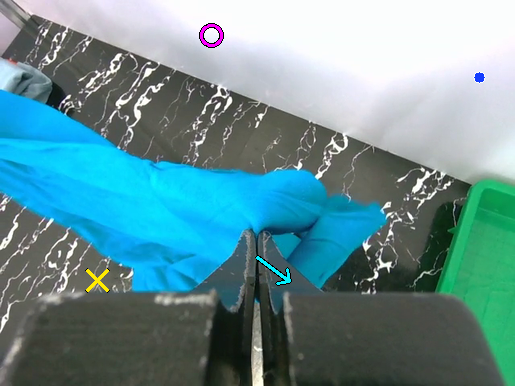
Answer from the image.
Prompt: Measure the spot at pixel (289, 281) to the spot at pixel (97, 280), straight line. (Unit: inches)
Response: 19.5 in

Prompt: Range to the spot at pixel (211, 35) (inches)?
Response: 16.4 in

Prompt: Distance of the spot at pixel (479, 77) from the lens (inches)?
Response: 10.6 in

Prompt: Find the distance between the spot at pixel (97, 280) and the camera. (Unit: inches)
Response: 19.3 in

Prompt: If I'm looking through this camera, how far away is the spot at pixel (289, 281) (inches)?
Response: 3.4 in

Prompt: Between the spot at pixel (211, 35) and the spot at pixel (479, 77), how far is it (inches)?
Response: 12.4 in

